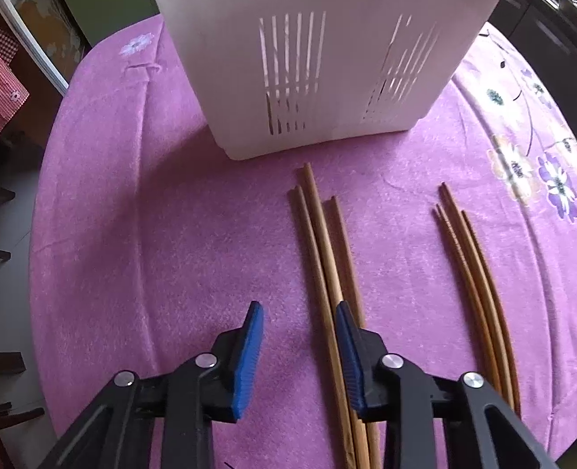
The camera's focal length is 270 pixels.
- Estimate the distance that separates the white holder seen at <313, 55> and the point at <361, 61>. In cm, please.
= 2.3
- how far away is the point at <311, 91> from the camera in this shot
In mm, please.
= 116
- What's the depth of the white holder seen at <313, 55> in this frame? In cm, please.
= 9.3
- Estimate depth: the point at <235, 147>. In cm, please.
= 15.0
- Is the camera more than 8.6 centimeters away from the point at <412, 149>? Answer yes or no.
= yes
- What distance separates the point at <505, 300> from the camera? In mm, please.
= 138
